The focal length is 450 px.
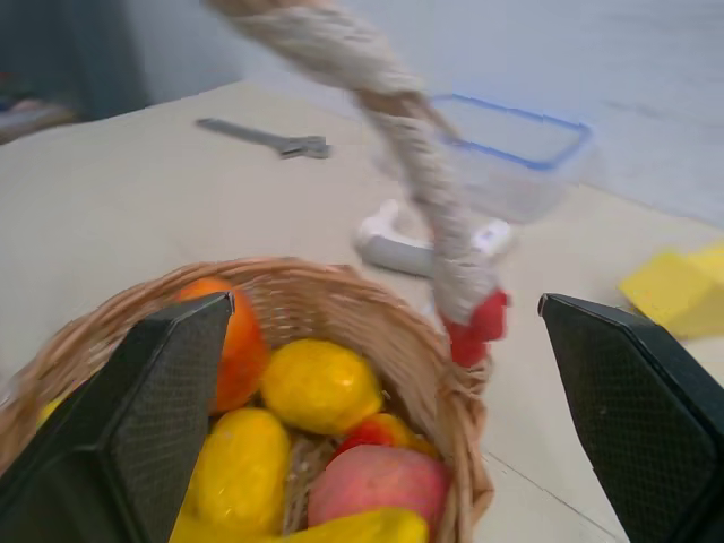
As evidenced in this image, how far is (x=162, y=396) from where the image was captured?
6.7 centimetres

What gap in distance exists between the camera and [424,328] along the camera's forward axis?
0.767 feet

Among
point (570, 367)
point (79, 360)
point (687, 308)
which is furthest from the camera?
point (687, 308)

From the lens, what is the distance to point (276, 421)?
238 millimetres

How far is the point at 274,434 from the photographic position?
0.750 ft

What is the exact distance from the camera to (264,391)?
0.243 metres

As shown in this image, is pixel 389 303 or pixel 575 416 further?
pixel 389 303

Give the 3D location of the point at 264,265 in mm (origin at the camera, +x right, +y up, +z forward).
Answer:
(-49, 2, 248)

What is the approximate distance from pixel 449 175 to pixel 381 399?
16.6 cm

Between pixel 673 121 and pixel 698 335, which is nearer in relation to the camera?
pixel 698 335

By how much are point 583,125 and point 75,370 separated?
562 millimetres

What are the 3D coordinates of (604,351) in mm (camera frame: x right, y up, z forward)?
(43, -14, 76)

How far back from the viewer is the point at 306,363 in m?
0.240

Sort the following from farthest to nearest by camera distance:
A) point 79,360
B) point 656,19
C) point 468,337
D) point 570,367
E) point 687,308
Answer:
point 656,19, point 687,308, point 79,360, point 468,337, point 570,367

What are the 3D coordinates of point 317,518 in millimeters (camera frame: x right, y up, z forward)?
(-15, -103, 182)

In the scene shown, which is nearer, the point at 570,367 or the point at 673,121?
the point at 570,367

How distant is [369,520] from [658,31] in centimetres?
54.0

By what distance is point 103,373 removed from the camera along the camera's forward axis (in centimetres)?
6.4

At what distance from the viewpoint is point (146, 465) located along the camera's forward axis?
0.061m

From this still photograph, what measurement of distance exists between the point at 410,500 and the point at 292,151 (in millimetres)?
519

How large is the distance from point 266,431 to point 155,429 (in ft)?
0.572

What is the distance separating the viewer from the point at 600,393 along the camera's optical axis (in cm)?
7.7

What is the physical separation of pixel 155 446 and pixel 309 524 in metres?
0.154
